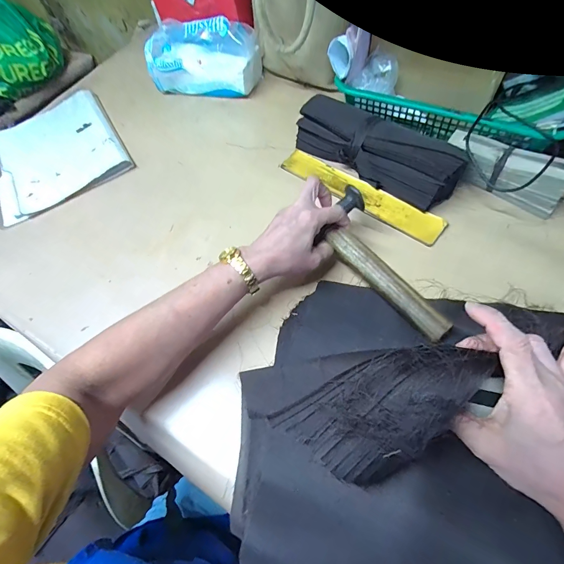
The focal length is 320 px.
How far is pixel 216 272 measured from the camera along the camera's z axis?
0.344 metres

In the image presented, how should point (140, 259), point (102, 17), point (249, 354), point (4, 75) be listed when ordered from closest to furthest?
1. point (249, 354)
2. point (140, 259)
3. point (4, 75)
4. point (102, 17)

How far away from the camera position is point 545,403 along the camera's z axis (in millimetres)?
219

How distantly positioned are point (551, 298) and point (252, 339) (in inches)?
14.29

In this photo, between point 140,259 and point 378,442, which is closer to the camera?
point 378,442

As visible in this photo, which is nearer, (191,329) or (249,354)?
(191,329)

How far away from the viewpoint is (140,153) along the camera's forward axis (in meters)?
0.591

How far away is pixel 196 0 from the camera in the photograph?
0.659 metres

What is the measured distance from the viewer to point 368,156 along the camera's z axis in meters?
0.487

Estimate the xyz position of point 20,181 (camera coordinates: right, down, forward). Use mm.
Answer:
(-488, -187, 592)

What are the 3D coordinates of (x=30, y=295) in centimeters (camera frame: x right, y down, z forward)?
(-38.7, 2.0, 48.8)

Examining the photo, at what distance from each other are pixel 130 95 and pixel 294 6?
1.340ft

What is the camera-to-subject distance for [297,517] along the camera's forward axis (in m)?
0.267

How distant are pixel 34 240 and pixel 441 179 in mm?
627

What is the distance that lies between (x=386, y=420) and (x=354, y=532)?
0.103m

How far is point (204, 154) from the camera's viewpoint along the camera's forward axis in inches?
23.21

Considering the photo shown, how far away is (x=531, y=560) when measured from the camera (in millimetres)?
241

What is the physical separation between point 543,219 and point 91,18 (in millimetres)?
1445

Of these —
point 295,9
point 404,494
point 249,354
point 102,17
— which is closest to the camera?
point 404,494

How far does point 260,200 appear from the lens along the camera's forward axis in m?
0.518

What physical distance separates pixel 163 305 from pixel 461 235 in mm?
394

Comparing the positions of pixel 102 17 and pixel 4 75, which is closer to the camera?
pixel 4 75

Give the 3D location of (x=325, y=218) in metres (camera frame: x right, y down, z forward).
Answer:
(0.051, -0.074, 0.372)
